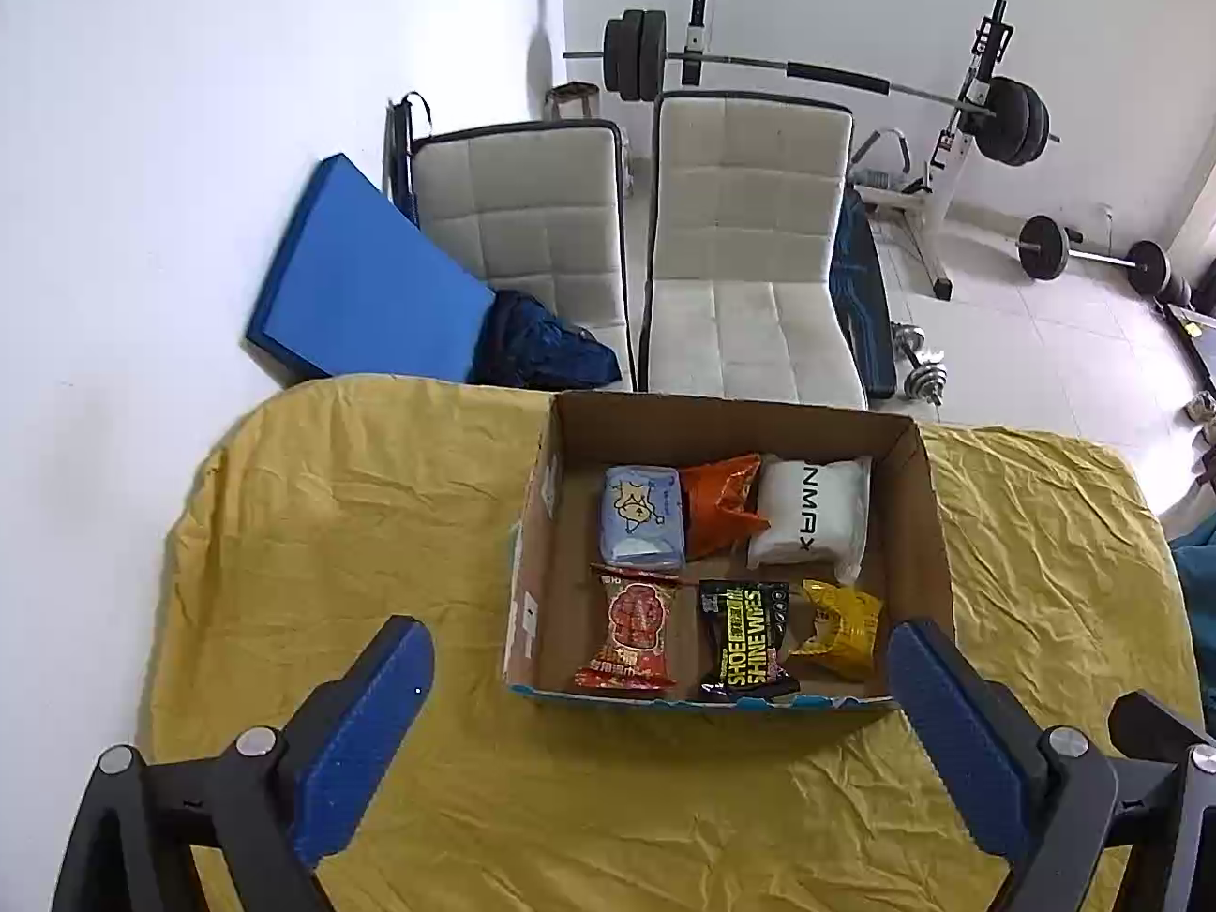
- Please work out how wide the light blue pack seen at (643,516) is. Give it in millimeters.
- About 71 millimeters across.
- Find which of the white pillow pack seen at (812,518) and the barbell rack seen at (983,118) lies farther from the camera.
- The barbell rack is the more distant one.
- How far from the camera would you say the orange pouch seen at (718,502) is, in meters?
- I'd say 0.472 meters.
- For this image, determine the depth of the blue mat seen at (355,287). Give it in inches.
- It's roughly 25.9 inches from the lens.
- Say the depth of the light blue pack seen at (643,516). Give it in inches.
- About 19.1 inches.
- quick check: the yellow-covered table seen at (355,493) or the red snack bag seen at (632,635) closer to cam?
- The red snack bag, I think.
